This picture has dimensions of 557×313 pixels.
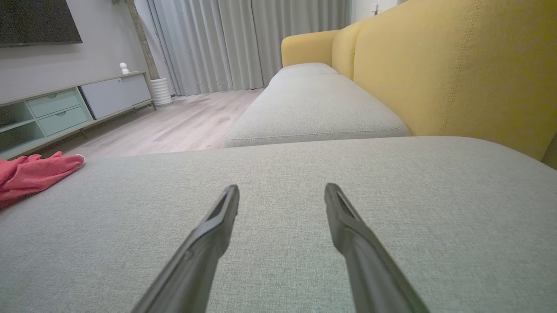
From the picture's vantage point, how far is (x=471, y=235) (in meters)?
0.20

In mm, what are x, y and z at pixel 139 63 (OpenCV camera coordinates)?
(-2007, -1591, 3013)

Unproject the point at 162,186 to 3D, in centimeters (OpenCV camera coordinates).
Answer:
(-18.0, 2.0, 33.0)

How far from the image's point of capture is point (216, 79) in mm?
3632

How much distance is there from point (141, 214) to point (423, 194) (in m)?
0.36

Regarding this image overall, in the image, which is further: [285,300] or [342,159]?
[342,159]

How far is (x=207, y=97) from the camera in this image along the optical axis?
327.8 centimetres

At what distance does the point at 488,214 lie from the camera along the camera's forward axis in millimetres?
220

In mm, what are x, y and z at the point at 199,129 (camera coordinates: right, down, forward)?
(-712, -396, 1902)

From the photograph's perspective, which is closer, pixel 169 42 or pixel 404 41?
pixel 404 41

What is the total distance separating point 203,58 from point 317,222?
4000mm

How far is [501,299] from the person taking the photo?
15.1cm

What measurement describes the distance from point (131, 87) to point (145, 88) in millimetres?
251

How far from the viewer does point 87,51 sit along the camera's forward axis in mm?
2268

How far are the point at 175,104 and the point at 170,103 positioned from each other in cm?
10.1

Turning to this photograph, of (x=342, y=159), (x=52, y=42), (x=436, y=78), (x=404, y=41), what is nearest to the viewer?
(x=342, y=159)

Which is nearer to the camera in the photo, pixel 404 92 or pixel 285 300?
pixel 285 300

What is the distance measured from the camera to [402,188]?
10.56 inches

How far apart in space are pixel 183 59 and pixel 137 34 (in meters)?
0.70

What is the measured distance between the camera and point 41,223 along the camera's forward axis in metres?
0.29

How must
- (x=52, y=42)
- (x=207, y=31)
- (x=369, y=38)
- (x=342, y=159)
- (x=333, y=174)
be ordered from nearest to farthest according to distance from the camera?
(x=333, y=174), (x=342, y=159), (x=369, y=38), (x=52, y=42), (x=207, y=31)

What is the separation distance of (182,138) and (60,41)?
1633mm

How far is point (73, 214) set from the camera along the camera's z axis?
29.6 centimetres
